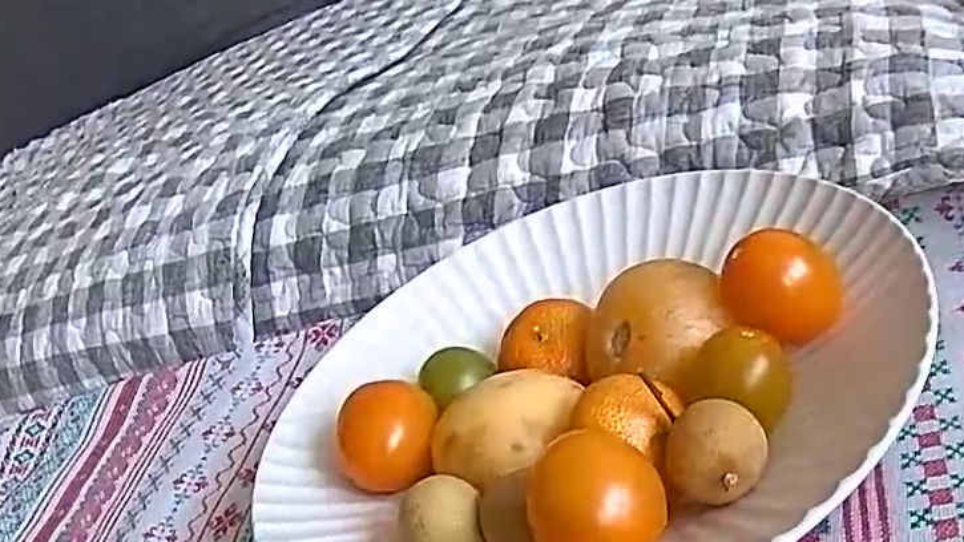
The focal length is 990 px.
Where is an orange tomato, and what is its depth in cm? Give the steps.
Pixel: (777, 275)
Endpoints: (726, 258), (840, 311)
Apparent size = √((840 - 726)² + (311 - 258)²) = 126 px
Real size ≈ 3.6 cm
Depth = focal length · real size / apparent size = 990 · 3.6 / 126 = 28.3 cm
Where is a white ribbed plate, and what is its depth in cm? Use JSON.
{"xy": [326, 540], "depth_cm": 27.8}
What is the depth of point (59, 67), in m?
0.960
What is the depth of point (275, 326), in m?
0.449
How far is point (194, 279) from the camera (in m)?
0.452
